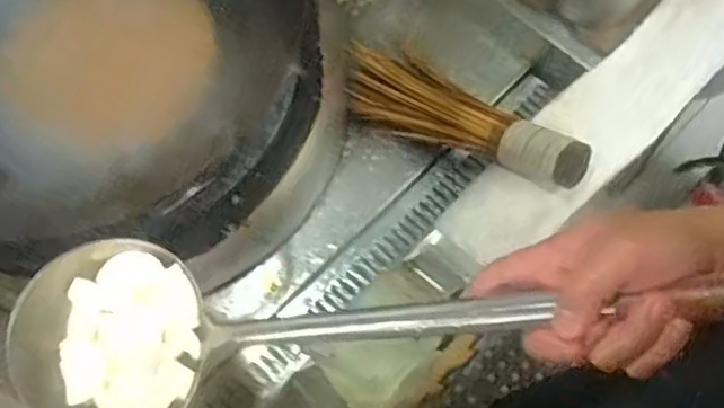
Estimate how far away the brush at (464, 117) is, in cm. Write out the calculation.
Edge pixels: (349, 73), (588, 166)
Physical size parallel to the image plane ≈ 26.8 cm
Size in the image = √((588 − 349)² + (166 − 73)²) = 256 px
Focal length ≈ 720 px
Depth = focal length × physical size ÷ size in the image = 720 × 26.8 ÷ 256 = 75.4 cm
